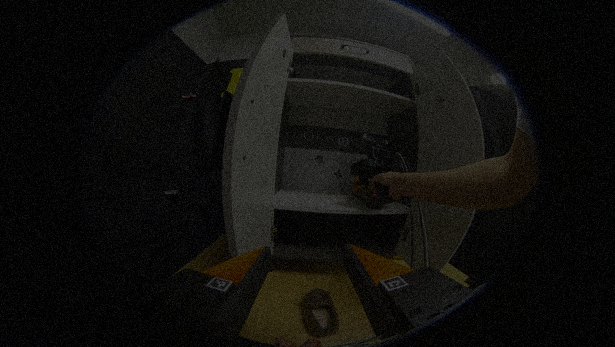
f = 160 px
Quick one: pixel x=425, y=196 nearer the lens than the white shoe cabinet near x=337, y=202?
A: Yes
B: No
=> A
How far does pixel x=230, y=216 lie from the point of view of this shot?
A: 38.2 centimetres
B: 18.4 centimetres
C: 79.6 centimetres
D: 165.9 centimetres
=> B
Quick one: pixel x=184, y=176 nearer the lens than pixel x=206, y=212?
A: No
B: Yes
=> B
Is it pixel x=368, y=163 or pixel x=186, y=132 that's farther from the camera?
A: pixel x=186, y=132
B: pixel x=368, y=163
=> A
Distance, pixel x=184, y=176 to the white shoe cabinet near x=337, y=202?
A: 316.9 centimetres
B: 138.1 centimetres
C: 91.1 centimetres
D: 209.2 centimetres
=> C
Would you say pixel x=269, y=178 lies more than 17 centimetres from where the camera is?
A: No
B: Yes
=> B
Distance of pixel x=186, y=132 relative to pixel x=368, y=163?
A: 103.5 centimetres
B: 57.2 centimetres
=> A
